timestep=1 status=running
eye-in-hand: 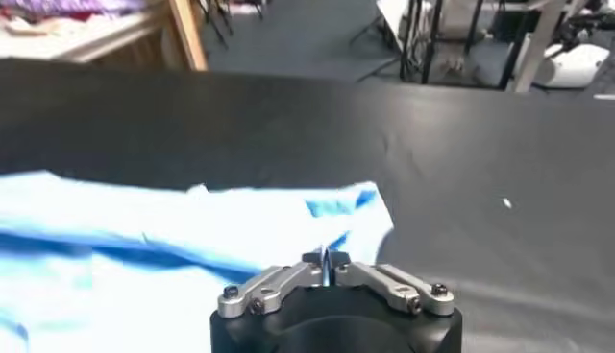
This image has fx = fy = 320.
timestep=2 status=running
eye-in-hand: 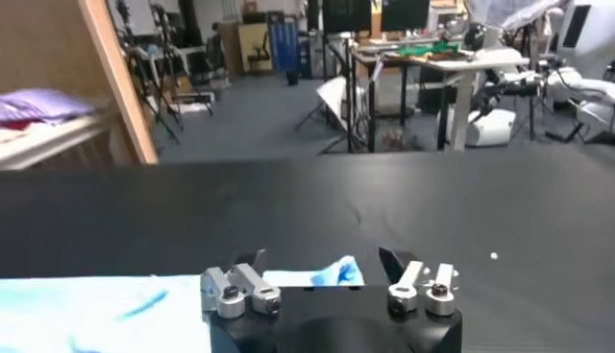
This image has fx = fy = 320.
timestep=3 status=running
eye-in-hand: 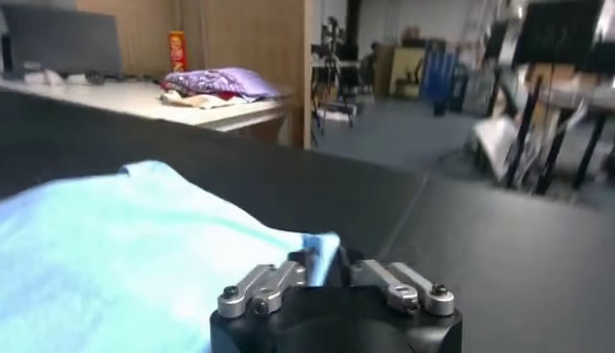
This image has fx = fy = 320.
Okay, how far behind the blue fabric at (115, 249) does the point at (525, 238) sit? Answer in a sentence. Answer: Relative to the camera, the point at (525, 238) is deeper than the blue fabric at (115, 249) by 0.2 feet.
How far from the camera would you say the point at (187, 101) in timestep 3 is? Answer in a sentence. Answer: The camera's distance to the point at (187, 101) in timestep 3 comes out to 2.7 feet.
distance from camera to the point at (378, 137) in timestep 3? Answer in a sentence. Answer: The point at (378, 137) in timestep 3 sits 12.4 feet from the camera.
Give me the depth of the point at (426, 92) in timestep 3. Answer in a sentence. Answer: The point at (426, 92) in timestep 3 has a depth from the camera of 23.2 feet.
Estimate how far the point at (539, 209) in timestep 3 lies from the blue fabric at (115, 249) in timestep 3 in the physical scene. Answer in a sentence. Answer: A string stretched from the blue fabric at (115, 249) in timestep 3 to the point at (539, 209) in timestep 3 would measure 1.4 feet.
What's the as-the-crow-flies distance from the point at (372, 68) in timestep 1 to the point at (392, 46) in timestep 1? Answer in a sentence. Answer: Measured point to point, the point at (372, 68) in timestep 1 and the point at (392, 46) in timestep 1 are 1.9 feet apart.
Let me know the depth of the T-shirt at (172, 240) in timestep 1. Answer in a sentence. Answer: The depth of the T-shirt at (172, 240) in timestep 1 is 0.8 feet.
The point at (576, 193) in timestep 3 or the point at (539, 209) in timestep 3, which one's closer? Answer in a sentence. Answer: Looking at the point at (539, 209) in timestep 3 and the point at (576, 193) in timestep 3, the camera sits closer to the point at (539, 209) in timestep 3.
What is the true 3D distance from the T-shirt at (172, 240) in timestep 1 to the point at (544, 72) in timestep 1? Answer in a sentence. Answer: Measured point to point, the T-shirt at (172, 240) in timestep 1 and the point at (544, 72) in timestep 1 are 8.6 feet apart.
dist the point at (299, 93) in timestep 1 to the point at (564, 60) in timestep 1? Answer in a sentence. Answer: The point at (299, 93) in timestep 1 and the point at (564, 60) in timestep 1 sit about 7.8 feet from each other.
